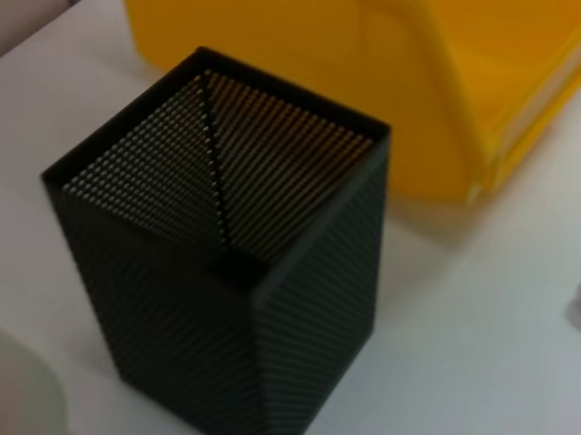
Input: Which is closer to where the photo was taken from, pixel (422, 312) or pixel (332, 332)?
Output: pixel (332, 332)
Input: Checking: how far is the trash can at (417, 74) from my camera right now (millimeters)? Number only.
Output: 271
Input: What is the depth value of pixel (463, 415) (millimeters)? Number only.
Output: 274
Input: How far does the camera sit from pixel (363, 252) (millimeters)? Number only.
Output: 239
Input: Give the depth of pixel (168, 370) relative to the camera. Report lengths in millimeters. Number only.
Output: 247
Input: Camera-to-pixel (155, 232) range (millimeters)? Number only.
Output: 263
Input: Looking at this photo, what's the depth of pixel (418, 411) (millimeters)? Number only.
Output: 275
